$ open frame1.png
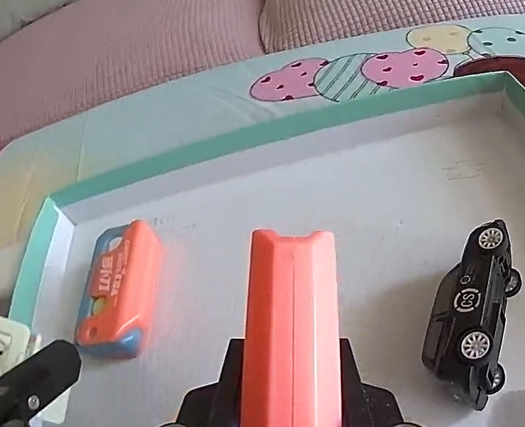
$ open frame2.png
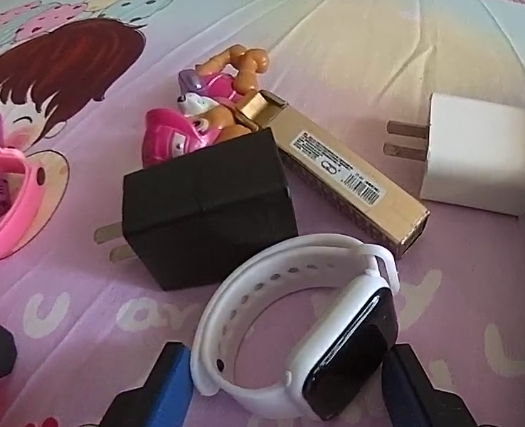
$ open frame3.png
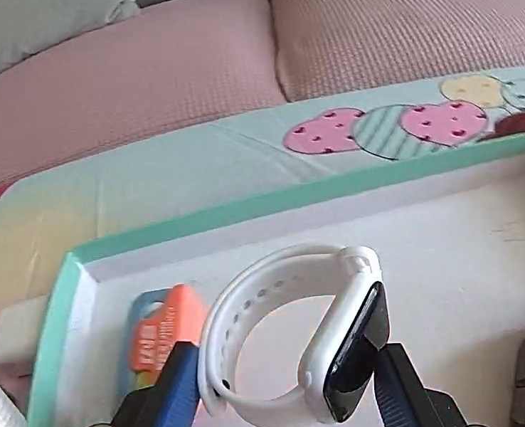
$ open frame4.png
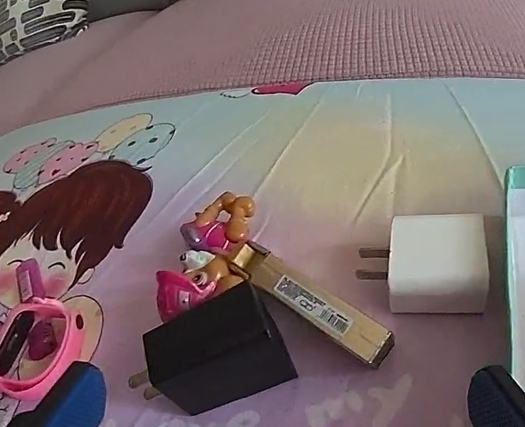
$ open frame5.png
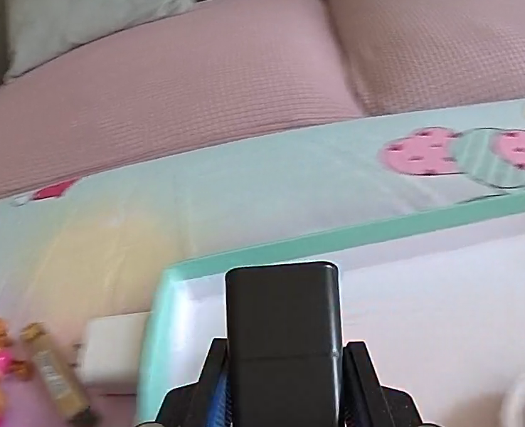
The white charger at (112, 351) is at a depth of 21 centimetres.
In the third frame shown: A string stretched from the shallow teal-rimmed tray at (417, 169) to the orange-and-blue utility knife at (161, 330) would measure 15 centimetres.
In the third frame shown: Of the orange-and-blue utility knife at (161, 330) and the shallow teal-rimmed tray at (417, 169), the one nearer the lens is the orange-and-blue utility knife.
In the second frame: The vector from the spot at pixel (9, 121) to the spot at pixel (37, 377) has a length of 17 centimetres.
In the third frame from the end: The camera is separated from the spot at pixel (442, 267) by 20 centimetres.
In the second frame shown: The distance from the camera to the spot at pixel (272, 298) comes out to 14 centimetres.
